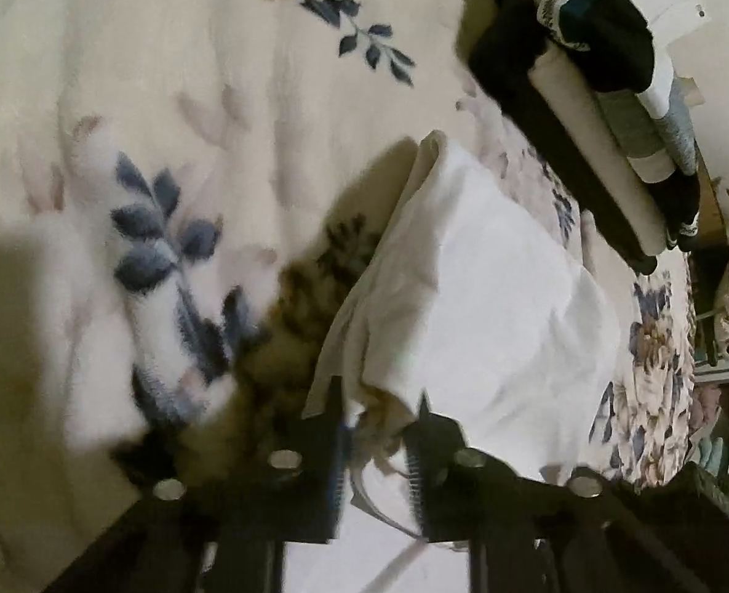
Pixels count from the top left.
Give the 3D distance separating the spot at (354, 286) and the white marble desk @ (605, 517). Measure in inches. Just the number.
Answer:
White marble desk not found
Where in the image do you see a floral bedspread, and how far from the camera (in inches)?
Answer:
(125, 85), 3.7 inches
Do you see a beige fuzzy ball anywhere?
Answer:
No
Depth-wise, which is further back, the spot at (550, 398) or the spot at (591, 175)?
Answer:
spot at (591, 175)
